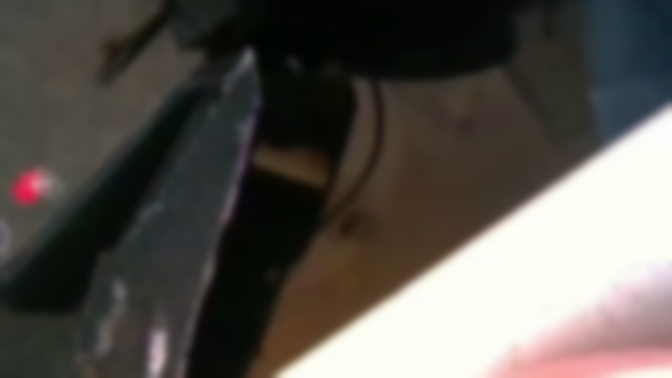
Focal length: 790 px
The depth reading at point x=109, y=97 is 16 centimeters.
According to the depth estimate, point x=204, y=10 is 16 centimeters from the camera.
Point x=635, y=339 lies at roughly 21 centimeters from the camera.
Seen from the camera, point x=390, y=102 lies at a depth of 17 centimeters.
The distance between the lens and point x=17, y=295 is 8 centimeters.
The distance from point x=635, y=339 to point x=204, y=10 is 14 centimeters.
